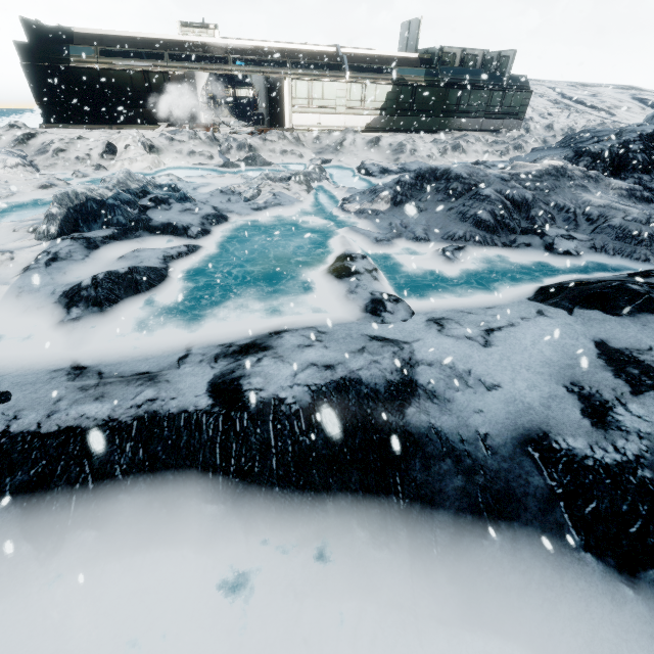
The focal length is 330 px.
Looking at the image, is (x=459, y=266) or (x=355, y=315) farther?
(x=459, y=266)

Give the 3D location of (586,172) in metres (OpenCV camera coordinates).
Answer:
(10.31, -6.16, 13.02)

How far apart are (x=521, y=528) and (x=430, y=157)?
20.4 meters

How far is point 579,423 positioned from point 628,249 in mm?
8080

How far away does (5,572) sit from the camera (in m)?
2.90

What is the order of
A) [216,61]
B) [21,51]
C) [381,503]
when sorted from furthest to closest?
[216,61] > [21,51] > [381,503]

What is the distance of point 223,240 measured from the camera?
9.21 meters

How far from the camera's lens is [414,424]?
389cm

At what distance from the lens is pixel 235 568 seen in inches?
119

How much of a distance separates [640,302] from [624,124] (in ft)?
135

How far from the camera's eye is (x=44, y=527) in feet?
10.3

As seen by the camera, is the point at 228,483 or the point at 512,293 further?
the point at 512,293

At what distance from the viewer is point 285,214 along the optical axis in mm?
11000

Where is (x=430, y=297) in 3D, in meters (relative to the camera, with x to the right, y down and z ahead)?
(2.26, -0.64, 7.13)

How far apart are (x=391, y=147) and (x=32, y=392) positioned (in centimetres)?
2093

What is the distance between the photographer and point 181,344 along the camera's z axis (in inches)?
211

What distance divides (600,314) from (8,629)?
27.9 ft

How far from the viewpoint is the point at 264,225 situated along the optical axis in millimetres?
10289

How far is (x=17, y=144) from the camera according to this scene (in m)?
15.3

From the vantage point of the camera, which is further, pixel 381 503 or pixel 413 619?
pixel 381 503

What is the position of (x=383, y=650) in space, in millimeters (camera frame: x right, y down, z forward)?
(459, 2616, 2645)

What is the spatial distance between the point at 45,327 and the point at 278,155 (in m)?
16.0

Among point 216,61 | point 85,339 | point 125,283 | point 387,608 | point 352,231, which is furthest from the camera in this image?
point 216,61
